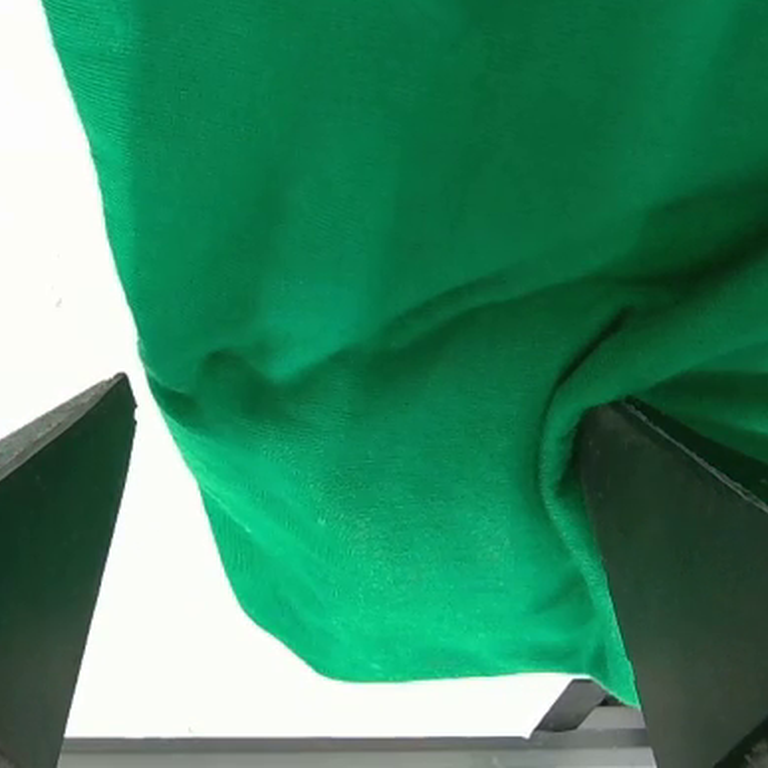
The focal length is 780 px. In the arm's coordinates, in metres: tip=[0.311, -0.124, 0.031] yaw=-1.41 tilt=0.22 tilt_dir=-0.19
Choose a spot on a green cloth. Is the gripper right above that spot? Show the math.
Green cloth: pixel (449, 98)
Where the gripper would land: (349, 401)
Error right in the image ≈ 0.016 m
Error up in the image ≈ 0.061 m
Image right, in the arm's axes = (cos(yaw), sin(yaw)) = (cos(-1.41), sin(-1.41)) = (0.160, -0.987)
Image up, in the arm's axes = (-sin(yaw), cos(yaw)) = (0.987, 0.160)
Move = error right × image right + error up × image up = 0.016 × (0.160, -0.987) + 0.061 × (0.987, 0.160) = (0.063, -0.006) m
Goal = tip + move = (0.311, -0.124) + (0.063, -0.006) = (0.374, -0.130) m
Distance to move = √(0.063² + (-0.006)²) = 0.063 m
Lined up (within 0.02 m)? 0.063 ≥ 0.02, so no
